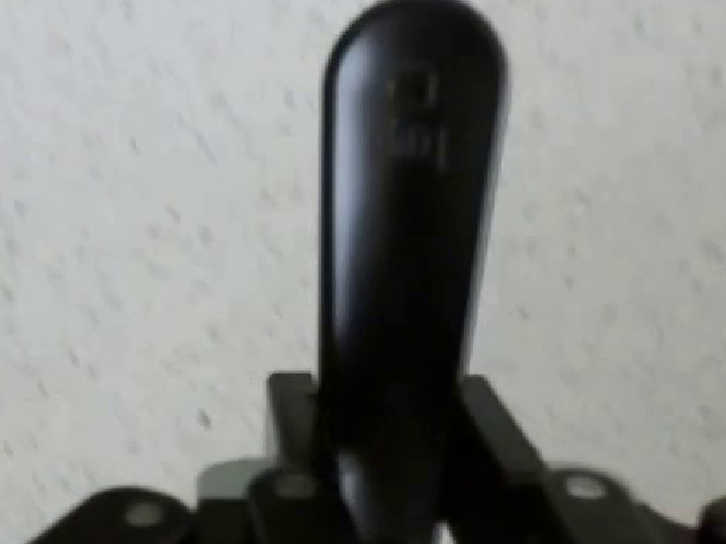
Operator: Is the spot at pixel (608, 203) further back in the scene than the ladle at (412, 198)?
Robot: yes
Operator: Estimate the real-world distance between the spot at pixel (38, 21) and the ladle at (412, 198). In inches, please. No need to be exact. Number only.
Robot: 7
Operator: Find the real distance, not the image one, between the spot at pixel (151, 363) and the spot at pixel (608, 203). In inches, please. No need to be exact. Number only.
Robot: 5
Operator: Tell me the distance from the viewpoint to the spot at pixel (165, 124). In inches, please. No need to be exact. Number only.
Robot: 11
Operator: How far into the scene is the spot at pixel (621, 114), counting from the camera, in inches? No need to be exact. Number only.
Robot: 11
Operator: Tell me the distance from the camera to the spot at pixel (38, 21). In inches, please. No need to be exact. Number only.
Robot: 11
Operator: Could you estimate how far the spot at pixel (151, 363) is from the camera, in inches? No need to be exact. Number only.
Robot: 12
